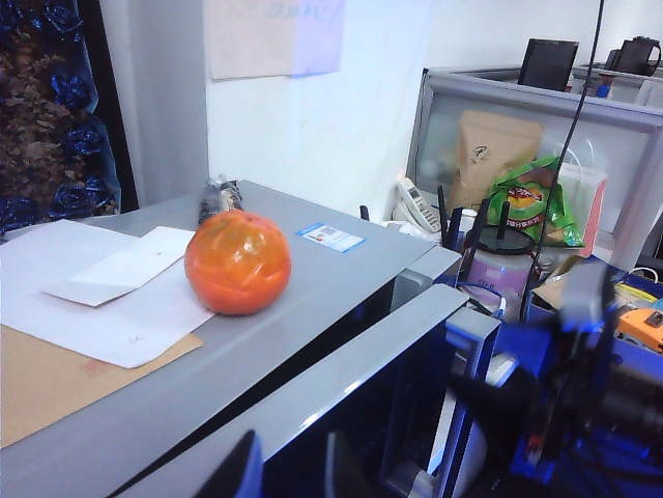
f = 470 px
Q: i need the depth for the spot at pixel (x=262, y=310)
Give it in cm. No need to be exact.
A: The depth of the spot at pixel (x=262, y=310) is 36 cm.
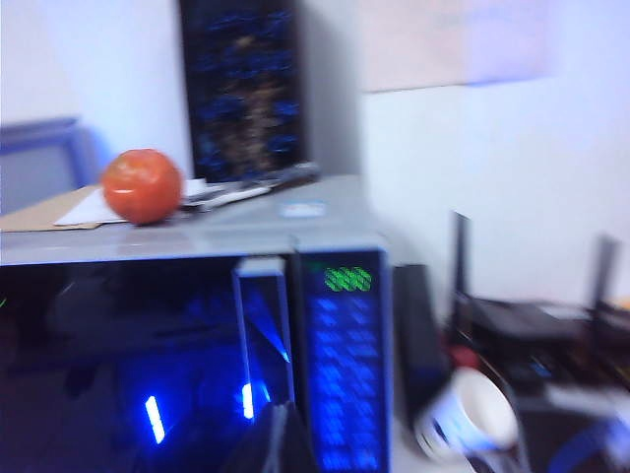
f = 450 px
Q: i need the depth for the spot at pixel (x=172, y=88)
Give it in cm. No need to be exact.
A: The depth of the spot at pixel (x=172, y=88) is 94 cm.
